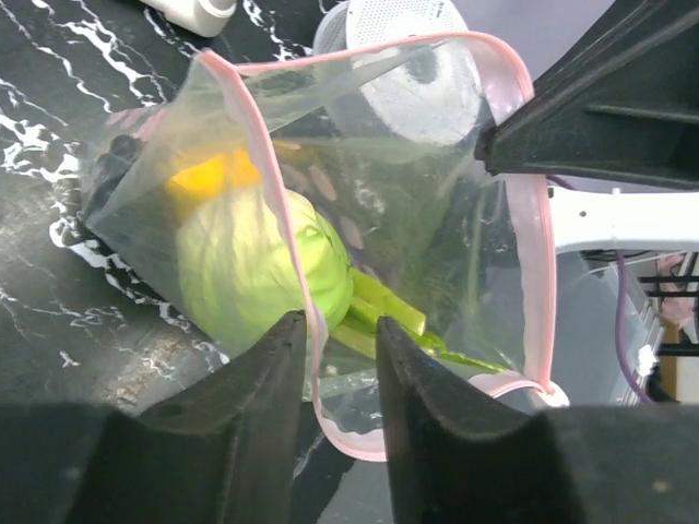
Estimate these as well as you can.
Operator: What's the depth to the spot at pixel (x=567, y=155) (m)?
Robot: around 0.168 meters
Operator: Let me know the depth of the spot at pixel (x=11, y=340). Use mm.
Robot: around 340 millimeters
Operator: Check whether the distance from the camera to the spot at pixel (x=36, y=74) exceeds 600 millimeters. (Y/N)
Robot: N
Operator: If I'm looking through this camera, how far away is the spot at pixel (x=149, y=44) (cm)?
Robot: around 41.6 centimeters
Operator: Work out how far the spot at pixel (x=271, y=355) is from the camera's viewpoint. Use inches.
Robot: around 4.1 inches
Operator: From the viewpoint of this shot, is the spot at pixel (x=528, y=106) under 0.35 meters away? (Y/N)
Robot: Y
